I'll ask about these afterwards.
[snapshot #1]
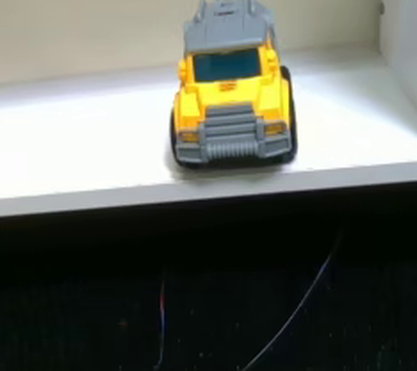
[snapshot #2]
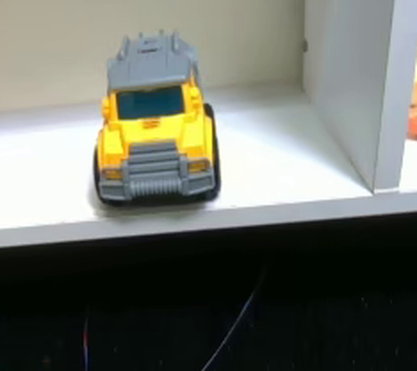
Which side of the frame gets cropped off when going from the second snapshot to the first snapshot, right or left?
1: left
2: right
2
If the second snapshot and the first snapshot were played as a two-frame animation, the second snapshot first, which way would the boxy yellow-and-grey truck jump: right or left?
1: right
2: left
1
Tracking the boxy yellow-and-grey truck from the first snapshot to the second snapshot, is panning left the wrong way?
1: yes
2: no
2
